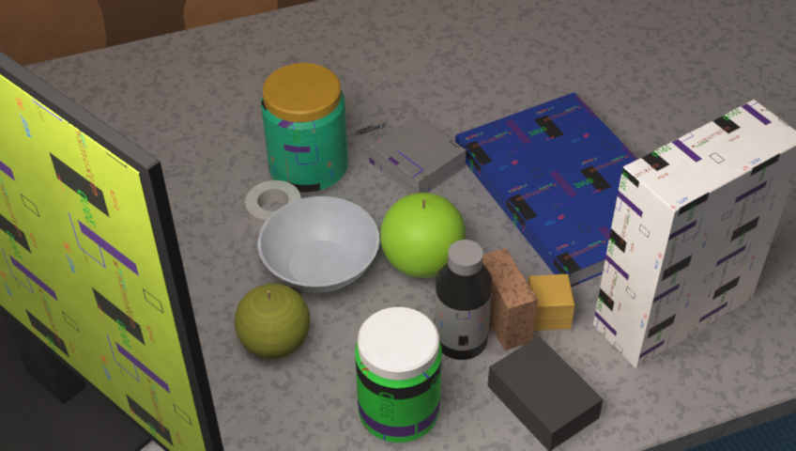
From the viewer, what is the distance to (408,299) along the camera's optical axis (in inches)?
43.47

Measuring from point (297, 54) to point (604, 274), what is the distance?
518mm

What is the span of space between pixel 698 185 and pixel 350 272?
0.362 metres

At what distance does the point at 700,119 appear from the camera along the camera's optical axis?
1.277m

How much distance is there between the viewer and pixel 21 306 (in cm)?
88.1

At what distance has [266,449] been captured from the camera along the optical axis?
99.1 centimetres

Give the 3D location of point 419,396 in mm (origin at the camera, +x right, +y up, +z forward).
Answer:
(17, -141, 944)

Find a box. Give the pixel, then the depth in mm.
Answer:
(510, 301), 1020 mm

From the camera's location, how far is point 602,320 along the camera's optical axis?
106.2 cm

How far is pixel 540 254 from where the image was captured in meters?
1.138

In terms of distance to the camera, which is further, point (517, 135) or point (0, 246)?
point (517, 135)

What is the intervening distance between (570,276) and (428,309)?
141 millimetres

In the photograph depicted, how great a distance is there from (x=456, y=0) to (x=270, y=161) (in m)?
0.382

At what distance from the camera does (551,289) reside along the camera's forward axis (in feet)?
3.484

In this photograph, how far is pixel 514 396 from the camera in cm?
99.5

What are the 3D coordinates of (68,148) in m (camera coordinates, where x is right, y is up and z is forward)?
(-0.179, 0.042, 0.624)

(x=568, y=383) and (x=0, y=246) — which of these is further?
(x=568, y=383)

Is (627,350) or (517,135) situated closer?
(627,350)
